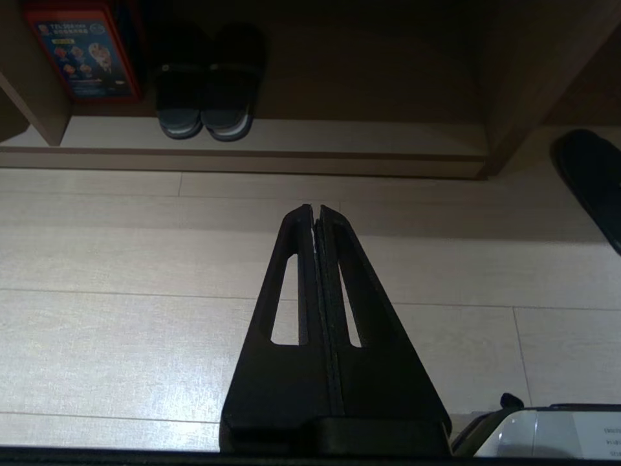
which one is more distant the slippers at (x=613, y=193) or pixel (x=29, y=35) the slippers at (x=613, y=193)
i need the depth for the shoe shelf at (x=353, y=138) 77.4 cm
What is the direct line distance between pixel (x=150, y=269) and the shoe shelf at (x=353, y=138)? 43.3 cm
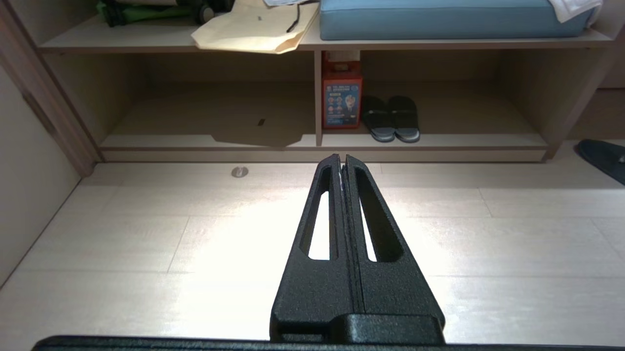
which one is more distant pixel (x=217, y=144) or pixel (x=360, y=41) pixel (x=217, y=144)
i need the depth for the shoe shelf at (x=440, y=140) 112.0 cm
What is the direct line distance between pixel (x=87, y=167) and the shoe shelf at (x=440, y=140)? 125.3 cm
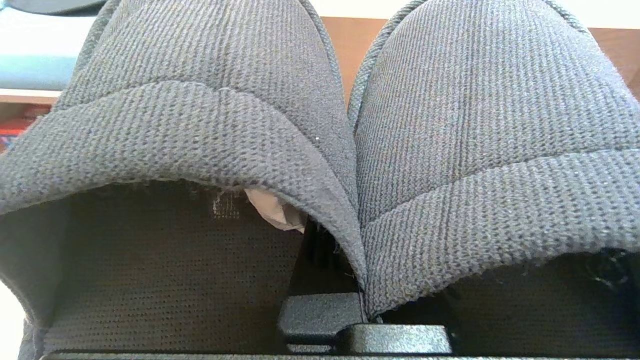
i need the depth for pixel (x=57, y=76) 65.9 cm
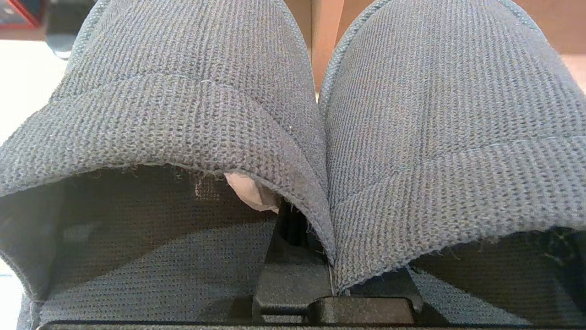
i need the depth for pixel (x=51, y=62) 67.0 cm
